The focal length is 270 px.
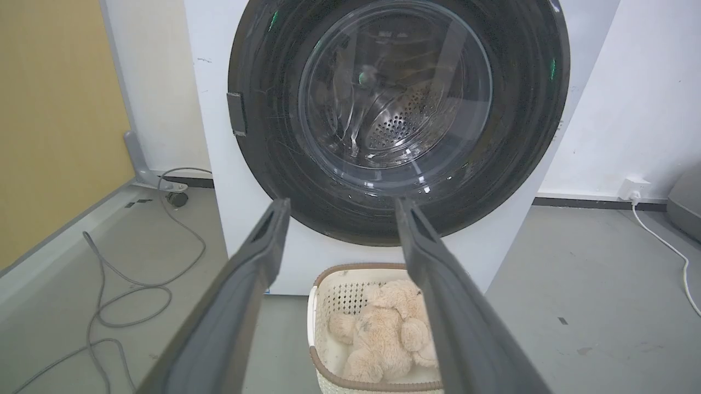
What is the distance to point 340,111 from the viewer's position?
0.461 meters

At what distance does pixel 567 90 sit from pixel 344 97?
329 millimetres

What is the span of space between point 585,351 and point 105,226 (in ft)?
4.583

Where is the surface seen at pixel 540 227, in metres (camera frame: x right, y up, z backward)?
(0.734, -0.140, -1.004)

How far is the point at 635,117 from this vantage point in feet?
3.137

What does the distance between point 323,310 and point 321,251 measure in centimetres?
13.0

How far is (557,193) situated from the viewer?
1.111 metres

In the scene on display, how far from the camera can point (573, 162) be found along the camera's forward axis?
3.426 ft

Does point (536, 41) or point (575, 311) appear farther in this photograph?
point (575, 311)

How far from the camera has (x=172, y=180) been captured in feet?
3.478

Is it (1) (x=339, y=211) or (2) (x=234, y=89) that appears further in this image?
(1) (x=339, y=211)

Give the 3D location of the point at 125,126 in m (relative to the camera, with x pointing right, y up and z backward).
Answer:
(-0.774, 0.223, -0.898)

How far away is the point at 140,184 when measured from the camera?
978 millimetres

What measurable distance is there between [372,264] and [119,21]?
1049mm

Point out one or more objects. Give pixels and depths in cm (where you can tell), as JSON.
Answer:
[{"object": "white cord", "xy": [665, 241]}, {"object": "white socket", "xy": [635, 185], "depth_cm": 107.2}]

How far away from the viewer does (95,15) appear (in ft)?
2.396

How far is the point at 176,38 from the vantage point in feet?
2.681

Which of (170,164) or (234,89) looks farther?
(170,164)
